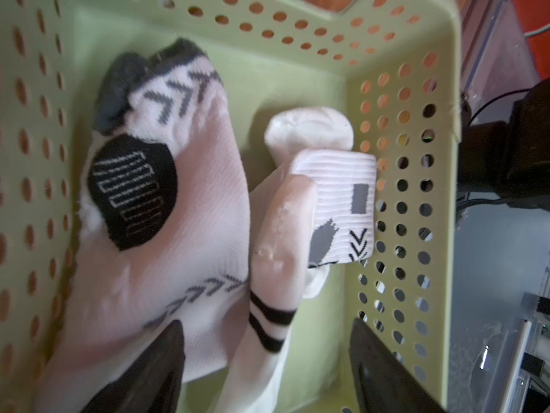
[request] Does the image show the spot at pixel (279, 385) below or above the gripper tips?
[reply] below
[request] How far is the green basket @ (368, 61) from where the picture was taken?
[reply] 6.8 inches
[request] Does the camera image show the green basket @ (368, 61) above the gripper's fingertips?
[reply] yes
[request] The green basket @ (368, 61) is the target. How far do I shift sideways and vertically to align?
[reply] right: 3.0 inches / up: 3.8 inches
